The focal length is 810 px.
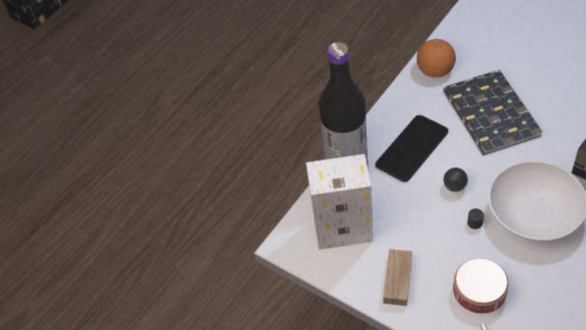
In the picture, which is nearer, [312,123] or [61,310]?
[61,310]

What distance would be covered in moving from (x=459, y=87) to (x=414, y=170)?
214 millimetres

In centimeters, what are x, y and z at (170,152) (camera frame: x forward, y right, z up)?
(255.8, -38.2, 3.8)

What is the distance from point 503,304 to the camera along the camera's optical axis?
4.171ft

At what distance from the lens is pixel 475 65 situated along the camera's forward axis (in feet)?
5.23

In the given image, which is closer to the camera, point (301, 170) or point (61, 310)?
point (61, 310)

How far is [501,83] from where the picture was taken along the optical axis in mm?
1543

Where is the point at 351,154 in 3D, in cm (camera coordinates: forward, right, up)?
(137.1, 9.9, 1.7)

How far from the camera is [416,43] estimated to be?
2750mm

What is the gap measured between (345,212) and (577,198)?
1.304 ft

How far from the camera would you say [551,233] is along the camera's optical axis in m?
1.33

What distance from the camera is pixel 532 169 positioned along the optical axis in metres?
1.39

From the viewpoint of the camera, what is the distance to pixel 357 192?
125.3cm

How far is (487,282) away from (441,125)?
1.156 ft

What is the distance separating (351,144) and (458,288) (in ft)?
0.96

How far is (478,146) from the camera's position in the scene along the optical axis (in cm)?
146.3

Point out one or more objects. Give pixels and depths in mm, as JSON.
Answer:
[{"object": "bottle", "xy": [343, 110], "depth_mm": 1290}, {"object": "cap", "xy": [475, 218], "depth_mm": 1345}]
